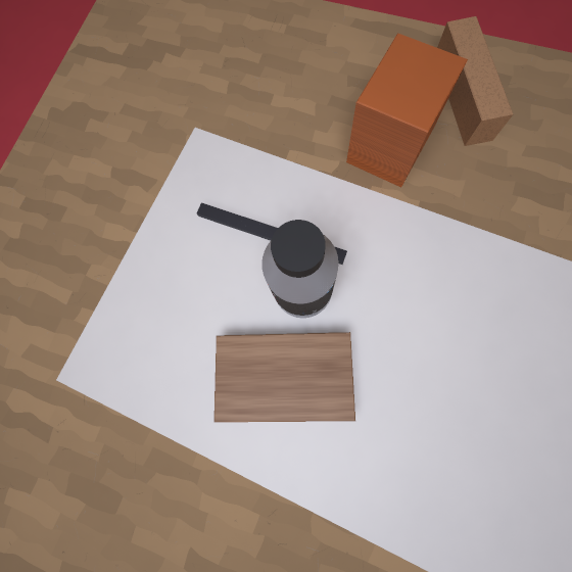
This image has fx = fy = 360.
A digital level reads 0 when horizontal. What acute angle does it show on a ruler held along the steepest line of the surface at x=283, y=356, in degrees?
0 deg
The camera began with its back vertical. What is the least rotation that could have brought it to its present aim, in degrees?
76 deg
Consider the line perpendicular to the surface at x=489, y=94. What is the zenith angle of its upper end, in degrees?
0 deg
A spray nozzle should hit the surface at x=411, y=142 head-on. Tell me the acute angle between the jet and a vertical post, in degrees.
90 deg
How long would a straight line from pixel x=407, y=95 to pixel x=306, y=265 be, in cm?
15.2 cm
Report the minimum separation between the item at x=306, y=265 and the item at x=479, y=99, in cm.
16.9 cm
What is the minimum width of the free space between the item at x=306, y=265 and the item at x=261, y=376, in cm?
1.4 cm
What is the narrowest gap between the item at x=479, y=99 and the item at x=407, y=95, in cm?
2.2 cm
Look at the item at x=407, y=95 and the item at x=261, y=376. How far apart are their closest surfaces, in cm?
13.8 cm
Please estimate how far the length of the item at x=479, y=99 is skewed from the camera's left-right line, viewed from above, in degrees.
80 deg
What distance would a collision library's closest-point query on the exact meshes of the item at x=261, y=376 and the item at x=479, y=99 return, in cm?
19.9 cm
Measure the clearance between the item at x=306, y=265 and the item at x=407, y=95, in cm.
9.7 cm
